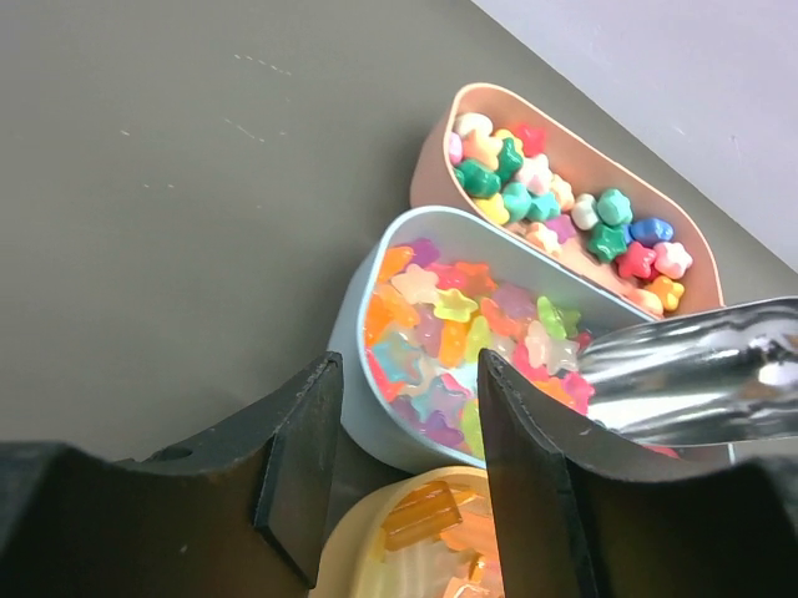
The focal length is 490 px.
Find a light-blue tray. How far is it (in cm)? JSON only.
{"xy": [362, 405], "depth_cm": 16.0}
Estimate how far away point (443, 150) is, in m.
0.216
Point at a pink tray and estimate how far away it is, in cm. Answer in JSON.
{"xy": [437, 150], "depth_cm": 22.3}
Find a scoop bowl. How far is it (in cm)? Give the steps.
Pixel: (698, 374)
Edge pixels: (686, 316), (700, 444)
Size in the image = √((700 - 686)² + (444 - 316)²) = 129 px
Actual size ≈ 5.8 cm
Depth = focal length × actual size / size in the image = 490 × 5.8 / 129 = 22.0 cm
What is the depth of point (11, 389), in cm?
14.1
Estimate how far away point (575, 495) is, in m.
0.060
